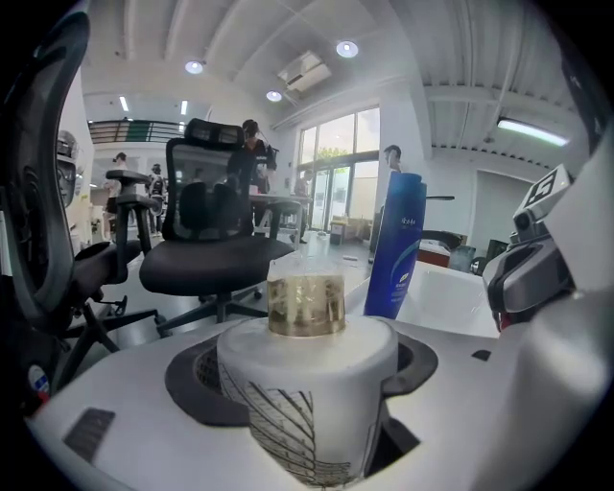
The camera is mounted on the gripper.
Distance of the surface at 333,223 from the lens? Use m. Answer in JSON.
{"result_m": 3.38}

I need the actual distance from the surface at 374,162 to the surface at 417,162, not the on-screen one. Use m. Answer in JSON.
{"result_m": 1.24}

How far from the camera would you say the surface at 355,186 is? Use m. Answer in JSON.
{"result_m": 4.10}

How far is it from the surface at 358,311 over to the surface at 384,154? Use m. Answer in JSON.
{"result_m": 4.29}

